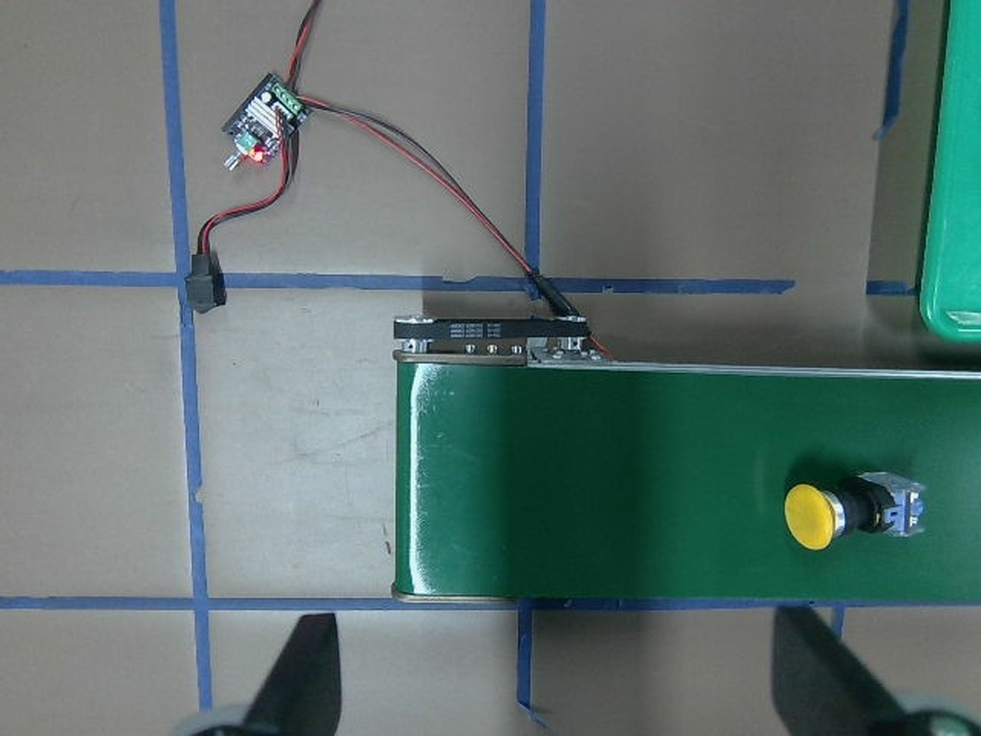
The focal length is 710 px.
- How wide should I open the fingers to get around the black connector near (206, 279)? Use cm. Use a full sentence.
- Width-wise, the black connector near (206, 279) comes in at 2.4 cm.
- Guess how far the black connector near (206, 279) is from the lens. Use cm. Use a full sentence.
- The black connector near (206, 279) is at a depth of 47.2 cm.
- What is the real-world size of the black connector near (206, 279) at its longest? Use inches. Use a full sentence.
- The longest visible dimension of the black connector near (206, 279) is 1.4 in.
